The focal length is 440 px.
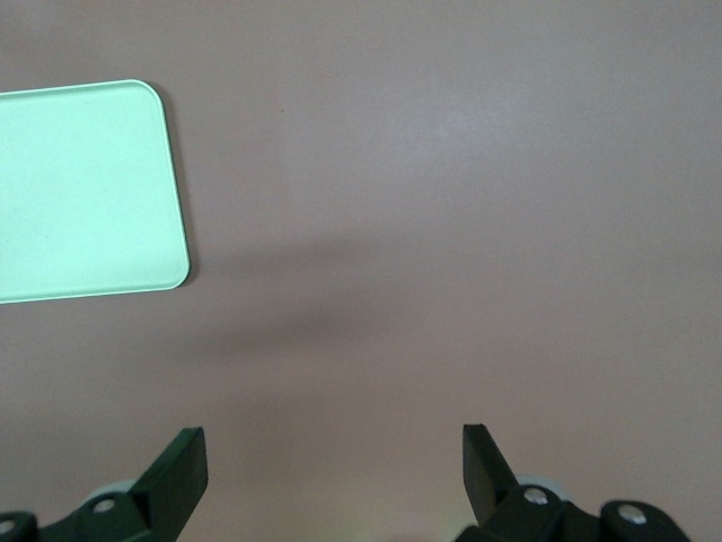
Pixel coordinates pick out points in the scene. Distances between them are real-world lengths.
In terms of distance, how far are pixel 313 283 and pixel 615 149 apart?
0.417 metres

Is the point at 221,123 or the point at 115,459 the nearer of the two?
the point at 221,123

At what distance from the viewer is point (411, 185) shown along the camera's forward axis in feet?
1.817

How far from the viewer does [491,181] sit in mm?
549

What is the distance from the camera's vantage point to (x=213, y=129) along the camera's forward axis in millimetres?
549

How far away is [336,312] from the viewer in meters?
0.591

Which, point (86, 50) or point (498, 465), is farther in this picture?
point (86, 50)

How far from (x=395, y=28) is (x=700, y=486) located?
75.4 cm

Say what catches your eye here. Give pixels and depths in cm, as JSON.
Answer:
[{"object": "tray", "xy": [78, 192], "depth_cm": 56.7}]

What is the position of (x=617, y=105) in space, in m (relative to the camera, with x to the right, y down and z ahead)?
(0.309, -0.203, 0.526)

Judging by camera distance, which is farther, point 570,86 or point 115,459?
point 115,459

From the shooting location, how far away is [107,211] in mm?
571

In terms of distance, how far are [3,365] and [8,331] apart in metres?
0.054

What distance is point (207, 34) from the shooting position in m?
0.526

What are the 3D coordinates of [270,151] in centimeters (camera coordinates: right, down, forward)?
(-11.8, -15.3, 55.2)

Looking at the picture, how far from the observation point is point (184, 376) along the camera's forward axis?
2.024 ft

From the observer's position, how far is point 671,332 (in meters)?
0.580

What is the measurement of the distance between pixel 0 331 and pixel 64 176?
0.248 metres
